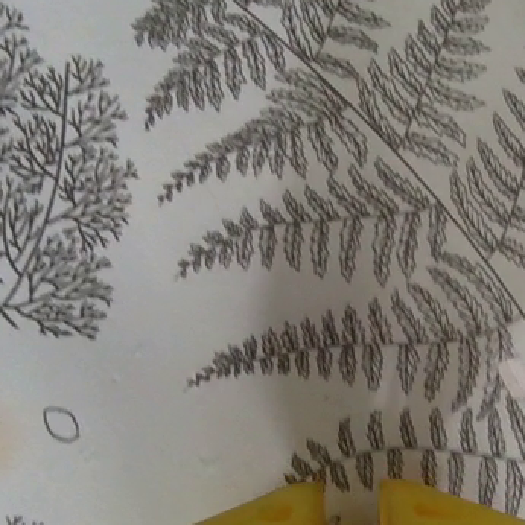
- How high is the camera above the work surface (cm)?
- ~9.9 centimeters
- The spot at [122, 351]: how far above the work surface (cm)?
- ~0.0 centimeters
